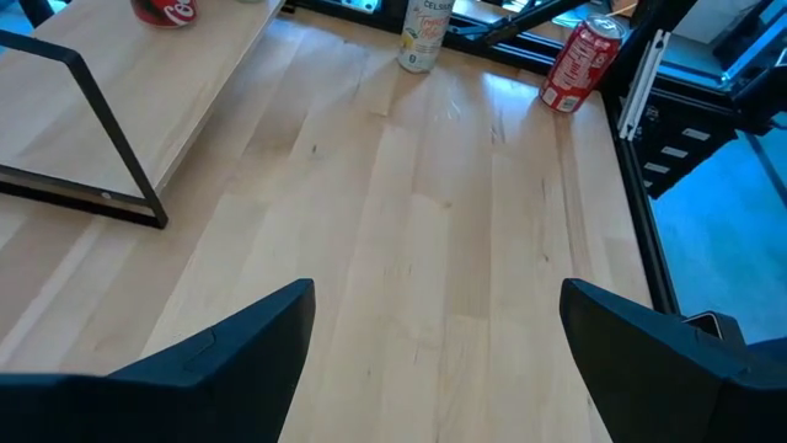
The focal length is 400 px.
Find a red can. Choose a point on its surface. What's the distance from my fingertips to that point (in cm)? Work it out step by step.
Where the fingertips would meet: pixel (434, 295), depth ≈ 11.0 cm
Red can: pixel (592, 48), depth ≈ 49.1 cm
Ahead = object depth - fingertip depth = 49.1 - 11.0 = 38.1 cm
Right of the fingertips ≈ 23.2 cm
Down from the fingertips ≈ -24.0 cm
Total distance = √(ahead² + right² + down²) = √(38.1² + 23.2² + (-24.0)²) = 50.7 cm
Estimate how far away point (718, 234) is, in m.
1.713
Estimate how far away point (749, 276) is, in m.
1.611
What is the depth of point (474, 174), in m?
0.479
